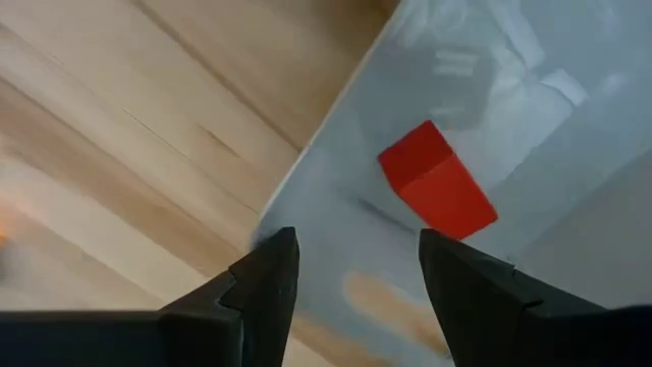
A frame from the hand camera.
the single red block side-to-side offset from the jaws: 33 mm to the right
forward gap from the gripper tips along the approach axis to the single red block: 32 mm
